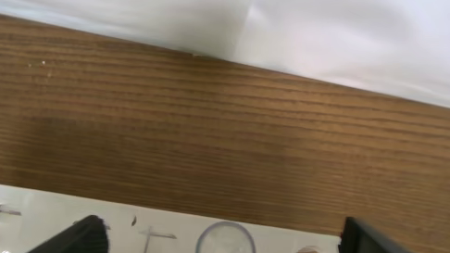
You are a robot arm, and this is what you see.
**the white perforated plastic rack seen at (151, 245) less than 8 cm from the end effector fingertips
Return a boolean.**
false

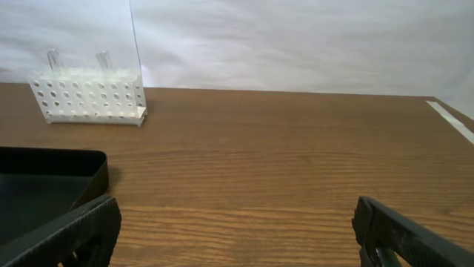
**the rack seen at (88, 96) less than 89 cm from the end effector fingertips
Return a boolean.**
true

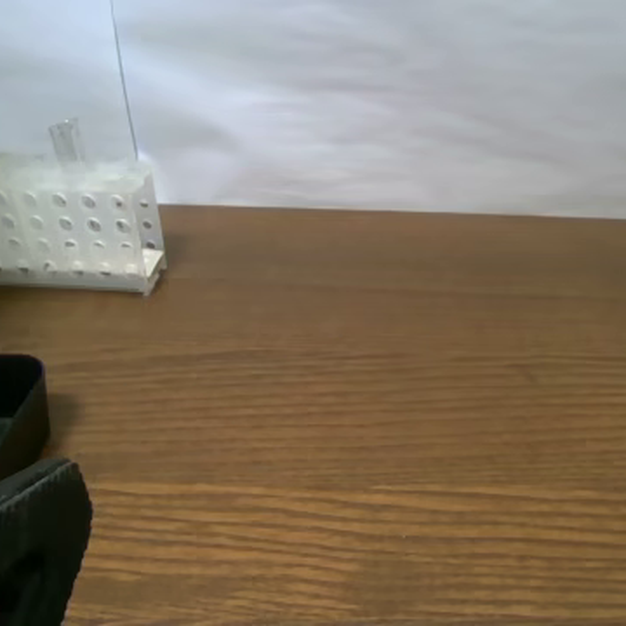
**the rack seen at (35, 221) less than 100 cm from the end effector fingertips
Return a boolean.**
true

